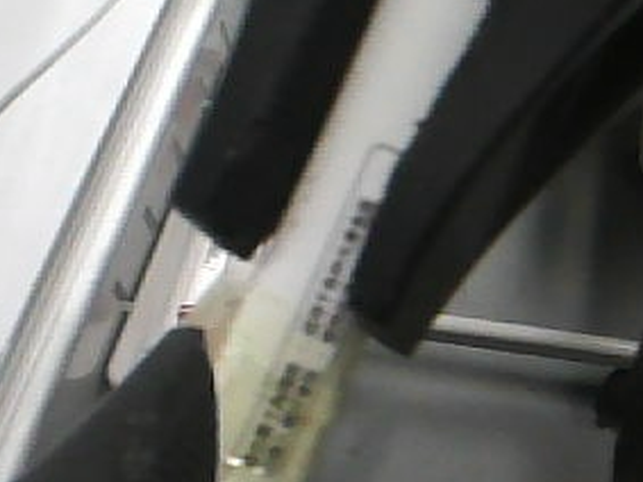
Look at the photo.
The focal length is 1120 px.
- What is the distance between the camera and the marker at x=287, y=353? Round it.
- I'd say 11 centimetres.
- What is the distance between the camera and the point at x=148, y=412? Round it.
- I'd say 10 centimetres.
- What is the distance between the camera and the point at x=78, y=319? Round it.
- I'd say 37 centimetres.
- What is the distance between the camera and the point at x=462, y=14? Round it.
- I'd say 11 centimetres.
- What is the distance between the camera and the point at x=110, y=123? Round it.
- I'd say 40 centimetres.
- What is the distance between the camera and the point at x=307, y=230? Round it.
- I'd say 11 centimetres.
